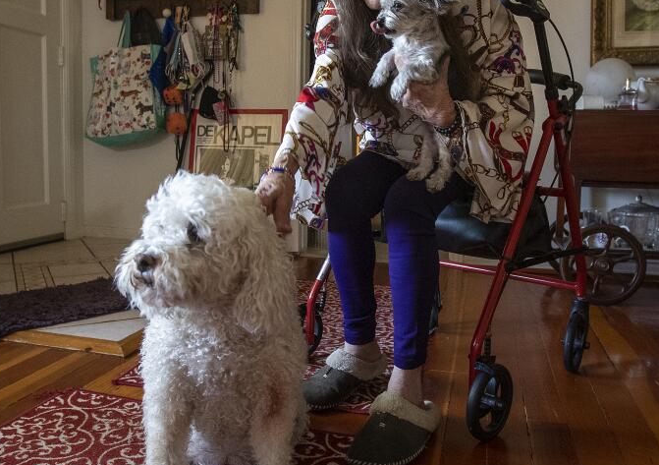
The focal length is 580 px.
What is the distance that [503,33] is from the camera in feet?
3.99

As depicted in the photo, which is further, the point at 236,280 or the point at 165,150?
the point at 165,150

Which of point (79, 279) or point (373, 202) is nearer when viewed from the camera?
point (373, 202)

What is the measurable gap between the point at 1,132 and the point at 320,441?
2.67m

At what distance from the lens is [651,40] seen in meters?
2.87

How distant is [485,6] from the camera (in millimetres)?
1212

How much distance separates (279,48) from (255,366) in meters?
2.69

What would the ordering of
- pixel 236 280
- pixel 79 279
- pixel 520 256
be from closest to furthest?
1. pixel 236 280
2. pixel 520 256
3. pixel 79 279

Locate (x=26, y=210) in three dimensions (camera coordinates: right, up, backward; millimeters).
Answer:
(-1741, 127, -3228)

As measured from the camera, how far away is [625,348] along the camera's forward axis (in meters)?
1.95

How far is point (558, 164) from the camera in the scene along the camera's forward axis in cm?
153

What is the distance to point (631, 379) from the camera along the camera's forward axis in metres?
1.69

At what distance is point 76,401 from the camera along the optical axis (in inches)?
54.9

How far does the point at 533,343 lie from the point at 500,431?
71 centimetres

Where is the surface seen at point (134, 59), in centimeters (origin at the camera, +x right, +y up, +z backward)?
(-114, 101, -326)

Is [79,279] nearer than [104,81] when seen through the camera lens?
Yes

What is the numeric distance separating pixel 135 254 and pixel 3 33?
2.87m

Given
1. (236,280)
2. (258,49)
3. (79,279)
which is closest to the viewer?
(236,280)

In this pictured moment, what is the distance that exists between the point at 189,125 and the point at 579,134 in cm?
210

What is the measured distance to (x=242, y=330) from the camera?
90 cm

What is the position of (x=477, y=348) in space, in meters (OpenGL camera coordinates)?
(0.30, -0.23, -1.24)

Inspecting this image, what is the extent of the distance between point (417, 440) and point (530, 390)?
0.54 m

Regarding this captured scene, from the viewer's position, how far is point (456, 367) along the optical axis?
5.65 feet
